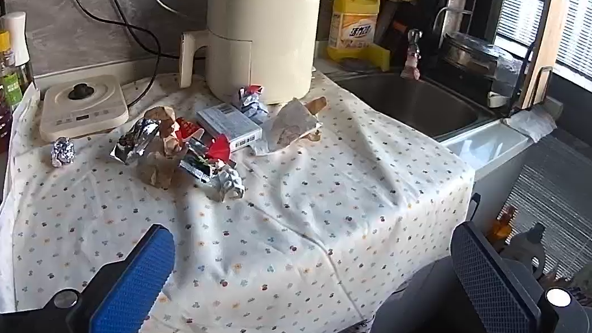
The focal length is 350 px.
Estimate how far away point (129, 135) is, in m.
0.467
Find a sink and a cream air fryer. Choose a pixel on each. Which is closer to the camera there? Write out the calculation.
Sink: at (419, 101), depth ≈ 94.0 cm
Cream air fryer: at (261, 39), depth ≈ 59.6 cm
Comparison: 59.6 < 94.0
Answer: cream air fryer
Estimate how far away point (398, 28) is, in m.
1.022
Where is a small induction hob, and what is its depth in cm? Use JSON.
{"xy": [83, 107], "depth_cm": 53.9}
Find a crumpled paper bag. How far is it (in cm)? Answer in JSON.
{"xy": [292, 124], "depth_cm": 56.2}
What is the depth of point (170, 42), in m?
0.744
